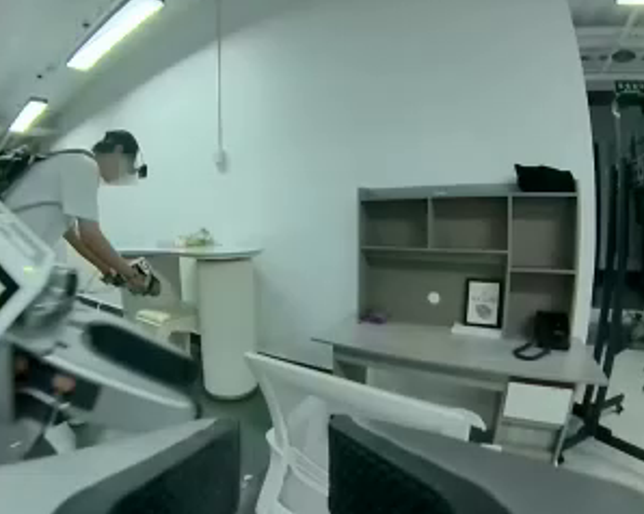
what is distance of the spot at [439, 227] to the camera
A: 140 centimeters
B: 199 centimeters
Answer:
A
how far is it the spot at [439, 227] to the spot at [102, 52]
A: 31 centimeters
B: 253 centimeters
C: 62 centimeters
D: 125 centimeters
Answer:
B
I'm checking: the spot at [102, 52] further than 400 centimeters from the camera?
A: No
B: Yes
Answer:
A
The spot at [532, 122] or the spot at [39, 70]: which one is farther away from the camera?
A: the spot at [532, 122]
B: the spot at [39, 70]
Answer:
B
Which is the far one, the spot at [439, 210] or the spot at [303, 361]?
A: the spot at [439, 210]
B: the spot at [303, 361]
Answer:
B
